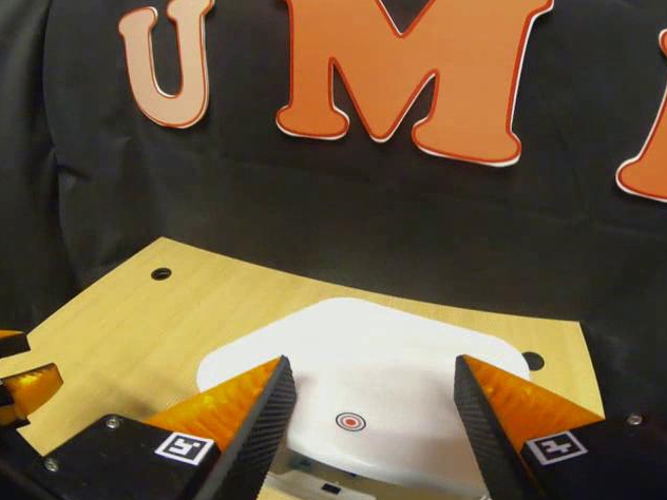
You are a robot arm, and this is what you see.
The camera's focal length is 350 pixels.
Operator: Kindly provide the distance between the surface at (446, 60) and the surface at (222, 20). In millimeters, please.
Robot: Around 332 mm.
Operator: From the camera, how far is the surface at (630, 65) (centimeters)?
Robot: I'd say 23.2 cm.
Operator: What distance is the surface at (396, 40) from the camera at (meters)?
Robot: 0.334 m from the camera.
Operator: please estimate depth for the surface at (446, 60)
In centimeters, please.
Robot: Close to 33.0 cm.
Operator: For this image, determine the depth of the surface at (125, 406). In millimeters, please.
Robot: Depth: 434 mm.
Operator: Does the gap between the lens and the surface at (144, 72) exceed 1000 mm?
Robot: no
